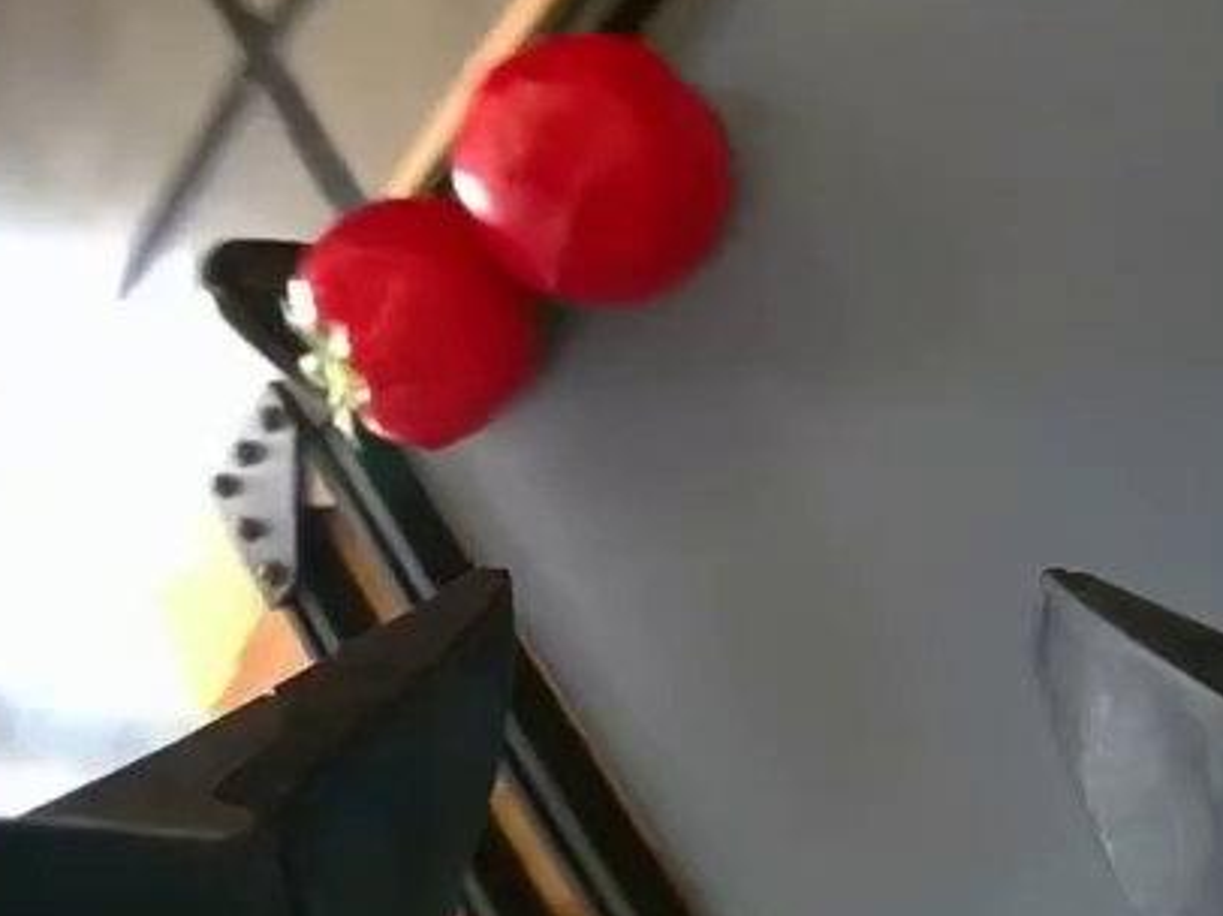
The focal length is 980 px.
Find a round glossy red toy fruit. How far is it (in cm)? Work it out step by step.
Pixel: (591, 146)
Opposite edges: (492, 70), (692, 271)
Apparent size = sqrt((692 - 492)**2 + (271 - 70)**2) = 284 px
Real size ~ 6.9 cm
Distance = focal length * real size / apparent size = 980 * 6.9 / 284 = 23.8 cm
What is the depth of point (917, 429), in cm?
25.5
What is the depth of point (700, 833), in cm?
31.0
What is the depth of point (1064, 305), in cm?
23.2
